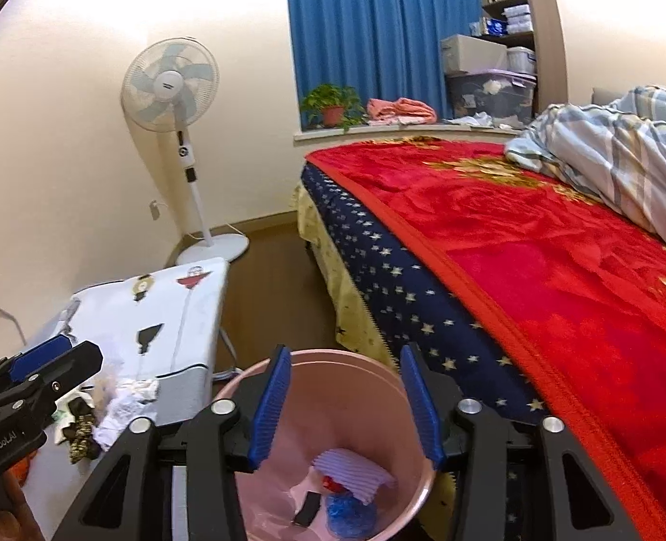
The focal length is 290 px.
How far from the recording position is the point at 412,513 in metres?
0.174

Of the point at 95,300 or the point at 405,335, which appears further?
the point at 95,300

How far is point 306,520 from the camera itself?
35.5cm

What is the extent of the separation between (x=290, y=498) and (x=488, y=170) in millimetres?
796

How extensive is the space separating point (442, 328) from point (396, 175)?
38.9cm

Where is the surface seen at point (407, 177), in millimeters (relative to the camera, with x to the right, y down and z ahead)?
(135, -173, 508)

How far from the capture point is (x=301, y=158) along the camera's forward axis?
5.016 feet

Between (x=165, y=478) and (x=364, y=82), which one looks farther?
(x=364, y=82)

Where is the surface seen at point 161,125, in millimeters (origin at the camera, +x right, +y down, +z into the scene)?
(-777, -657, 1038)

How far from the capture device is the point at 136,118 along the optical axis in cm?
93.9

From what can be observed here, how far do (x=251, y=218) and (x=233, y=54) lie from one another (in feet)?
3.110

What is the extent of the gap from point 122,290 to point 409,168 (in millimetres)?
694

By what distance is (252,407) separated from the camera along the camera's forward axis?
7.7 centimetres

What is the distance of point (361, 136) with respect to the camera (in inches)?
60.14

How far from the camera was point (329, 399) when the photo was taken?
1.234 ft

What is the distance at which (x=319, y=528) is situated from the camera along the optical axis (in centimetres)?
34.4

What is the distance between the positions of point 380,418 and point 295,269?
97.4 cm

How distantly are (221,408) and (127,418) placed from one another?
299 millimetres

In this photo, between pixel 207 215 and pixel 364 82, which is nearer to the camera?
pixel 207 215

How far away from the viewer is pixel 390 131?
153.9cm

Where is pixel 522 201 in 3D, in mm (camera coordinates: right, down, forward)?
(286, -109, 368)

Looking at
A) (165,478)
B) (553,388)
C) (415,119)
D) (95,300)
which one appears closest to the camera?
(165,478)

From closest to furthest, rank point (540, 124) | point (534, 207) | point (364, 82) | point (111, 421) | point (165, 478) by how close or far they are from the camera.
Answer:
point (165, 478), point (111, 421), point (534, 207), point (540, 124), point (364, 82)
